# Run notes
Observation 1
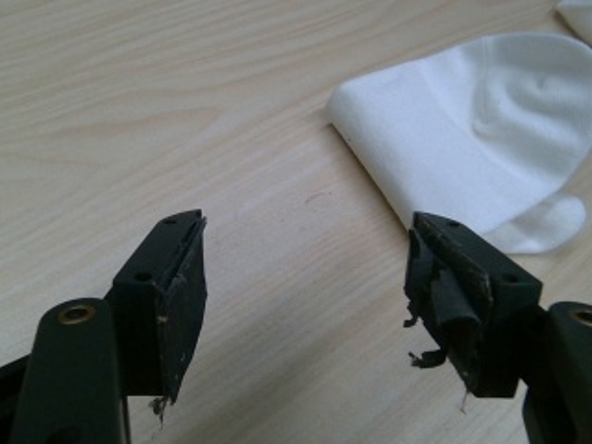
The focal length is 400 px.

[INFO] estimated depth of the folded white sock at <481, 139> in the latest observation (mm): 168
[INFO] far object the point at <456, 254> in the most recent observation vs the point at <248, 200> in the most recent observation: point at <248, 200> in the most recent observation
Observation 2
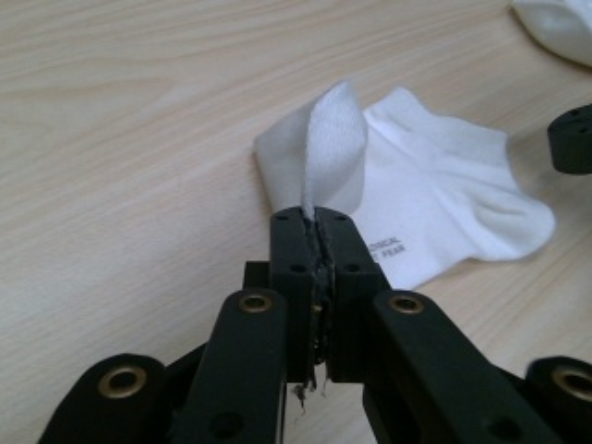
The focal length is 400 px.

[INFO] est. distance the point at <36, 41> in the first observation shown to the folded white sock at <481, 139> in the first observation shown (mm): 204
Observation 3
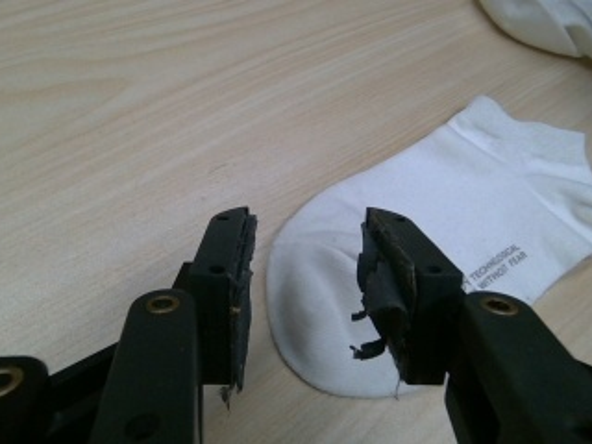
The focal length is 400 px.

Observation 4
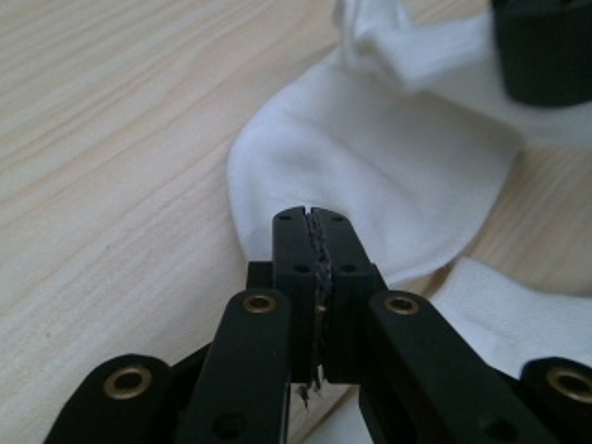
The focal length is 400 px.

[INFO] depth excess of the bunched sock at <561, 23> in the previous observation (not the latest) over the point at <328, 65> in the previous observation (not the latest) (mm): 34
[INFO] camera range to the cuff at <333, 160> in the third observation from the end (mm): 115
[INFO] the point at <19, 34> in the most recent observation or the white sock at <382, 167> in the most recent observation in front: white sock at <382, 167> in the most recent observation
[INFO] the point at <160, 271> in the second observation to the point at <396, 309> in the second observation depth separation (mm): 65
